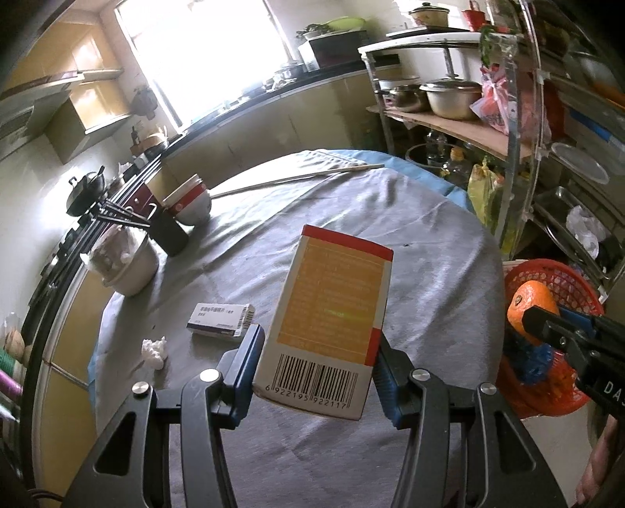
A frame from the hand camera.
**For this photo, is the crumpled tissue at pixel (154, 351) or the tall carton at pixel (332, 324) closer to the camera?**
The tall carton.

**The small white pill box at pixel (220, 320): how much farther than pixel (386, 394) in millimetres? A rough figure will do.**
Around 225 mm.

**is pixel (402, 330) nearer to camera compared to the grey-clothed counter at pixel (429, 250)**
Yes.

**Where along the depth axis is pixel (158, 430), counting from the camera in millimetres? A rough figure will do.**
Around 54 mm.

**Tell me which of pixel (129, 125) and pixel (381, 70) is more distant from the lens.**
Pixel (129, 125).

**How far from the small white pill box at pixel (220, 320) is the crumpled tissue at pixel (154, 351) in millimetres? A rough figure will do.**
Around 131 mm.

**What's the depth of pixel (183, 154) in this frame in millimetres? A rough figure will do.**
Around 1288 mm.

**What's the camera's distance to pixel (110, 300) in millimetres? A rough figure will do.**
Around 515 mm.

